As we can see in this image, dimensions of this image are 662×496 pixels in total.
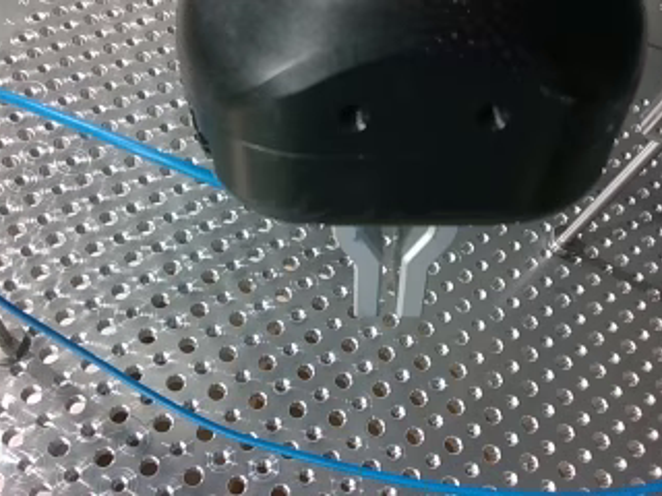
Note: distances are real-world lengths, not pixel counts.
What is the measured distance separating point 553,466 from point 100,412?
0.731 feet

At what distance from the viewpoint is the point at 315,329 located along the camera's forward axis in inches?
12.98

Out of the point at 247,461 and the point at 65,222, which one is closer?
the point at 247,461

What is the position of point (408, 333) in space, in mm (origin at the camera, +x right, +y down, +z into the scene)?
(42, 47, 339)

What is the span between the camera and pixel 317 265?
34.9cm

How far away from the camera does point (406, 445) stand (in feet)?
1.009

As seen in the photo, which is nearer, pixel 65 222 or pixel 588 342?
pixel 65 222

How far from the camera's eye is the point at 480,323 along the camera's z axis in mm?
352

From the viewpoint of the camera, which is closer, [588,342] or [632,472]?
[632,472]

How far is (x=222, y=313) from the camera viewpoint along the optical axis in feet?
1.065

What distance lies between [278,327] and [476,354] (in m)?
0.109

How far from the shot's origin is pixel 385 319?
1.115ft

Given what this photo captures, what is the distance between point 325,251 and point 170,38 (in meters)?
0.183

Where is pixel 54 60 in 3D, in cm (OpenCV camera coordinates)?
(-16.7, -11.3, 38.7)

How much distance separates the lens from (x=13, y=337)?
0.296 metres

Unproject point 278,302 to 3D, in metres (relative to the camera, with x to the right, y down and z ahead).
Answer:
(-0.028, 0.029, 0.333)

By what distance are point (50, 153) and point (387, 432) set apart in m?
0.238

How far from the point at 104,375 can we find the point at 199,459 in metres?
0.061

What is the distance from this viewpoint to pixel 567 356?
35.0 cm

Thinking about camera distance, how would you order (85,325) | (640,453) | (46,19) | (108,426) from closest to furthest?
(108,426)
(85,325)
(640,453)
(46,19)

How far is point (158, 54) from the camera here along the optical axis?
406mm

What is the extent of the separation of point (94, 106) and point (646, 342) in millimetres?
352

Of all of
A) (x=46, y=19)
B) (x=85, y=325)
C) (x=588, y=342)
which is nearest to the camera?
(x=85, y=325)
